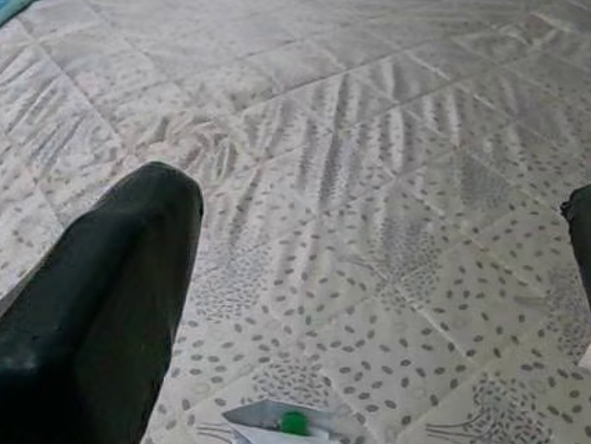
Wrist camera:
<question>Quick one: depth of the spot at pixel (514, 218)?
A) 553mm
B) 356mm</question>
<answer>A</answer>
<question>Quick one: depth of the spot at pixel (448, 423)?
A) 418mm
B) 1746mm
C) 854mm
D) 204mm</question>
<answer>A</answer>
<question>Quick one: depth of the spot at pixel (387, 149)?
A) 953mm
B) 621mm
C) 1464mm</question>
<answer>B</answer>
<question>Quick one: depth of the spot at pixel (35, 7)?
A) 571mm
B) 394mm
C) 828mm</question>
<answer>C</answer>
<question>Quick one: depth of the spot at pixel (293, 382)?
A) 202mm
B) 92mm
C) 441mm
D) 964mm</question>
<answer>C</answer>
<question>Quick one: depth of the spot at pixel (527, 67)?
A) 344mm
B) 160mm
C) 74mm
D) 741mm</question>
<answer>D</answer>
